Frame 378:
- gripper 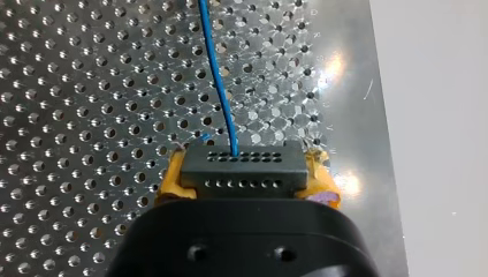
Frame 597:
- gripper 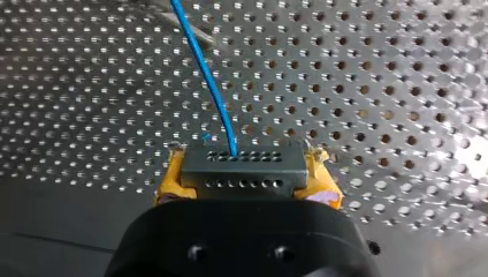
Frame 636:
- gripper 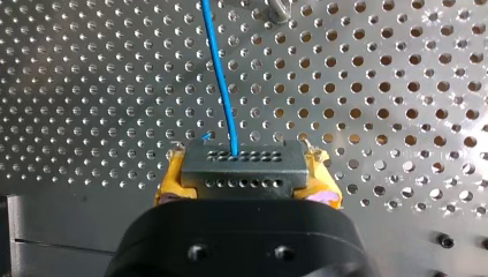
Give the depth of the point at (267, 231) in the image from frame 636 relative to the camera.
0.081 m
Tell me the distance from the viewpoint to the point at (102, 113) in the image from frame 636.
0.346 m
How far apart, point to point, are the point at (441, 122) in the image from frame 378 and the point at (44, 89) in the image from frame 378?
0.355 m
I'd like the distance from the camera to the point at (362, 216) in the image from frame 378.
0.305 m
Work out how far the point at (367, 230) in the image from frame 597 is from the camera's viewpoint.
0.319 m
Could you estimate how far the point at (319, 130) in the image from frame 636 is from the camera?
0.294 m
